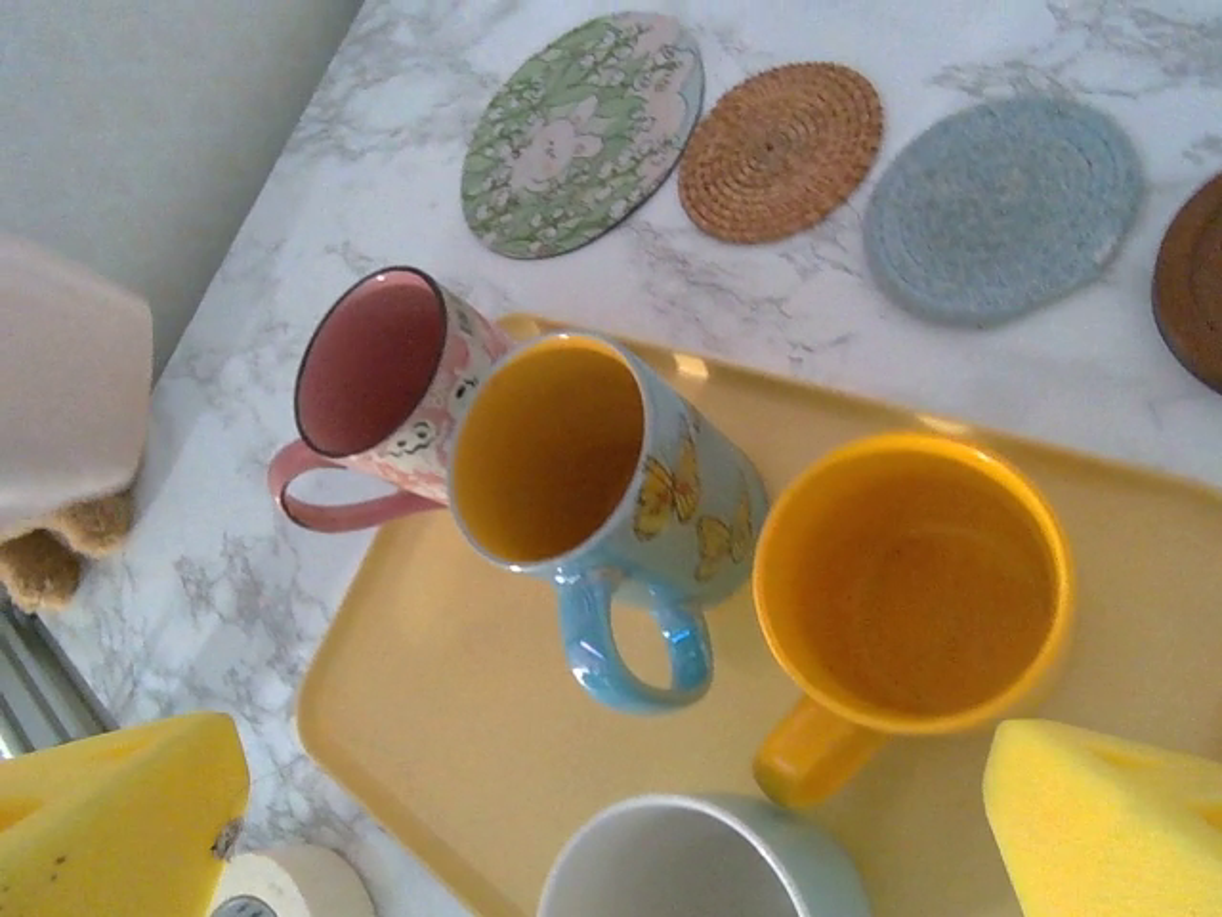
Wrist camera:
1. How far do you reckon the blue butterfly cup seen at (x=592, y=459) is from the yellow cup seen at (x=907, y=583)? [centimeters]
14.0 cm
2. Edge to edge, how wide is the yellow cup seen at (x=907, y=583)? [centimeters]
7.9 cm
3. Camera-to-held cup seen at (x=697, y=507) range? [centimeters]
26.0 cm
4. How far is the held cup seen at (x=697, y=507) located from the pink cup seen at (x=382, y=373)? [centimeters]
17.0 cm
